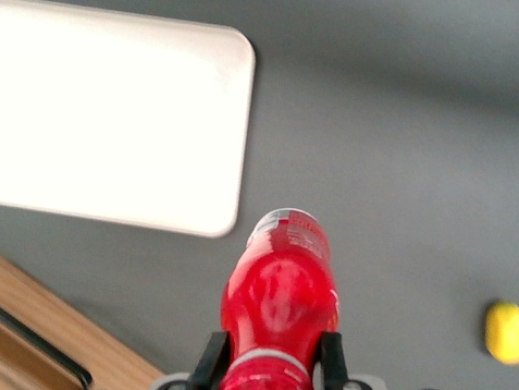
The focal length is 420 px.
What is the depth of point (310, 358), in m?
0.138
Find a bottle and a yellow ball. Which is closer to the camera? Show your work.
Bottle: at (280, 303), depth ≈ 15.3 cm
Yellow ball: at (509, 326), depth ≈ 54.6 cm
Comparison: 15.3 < 54.6
Closer: bottle
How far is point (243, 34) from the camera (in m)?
0.532
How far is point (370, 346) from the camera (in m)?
0.604
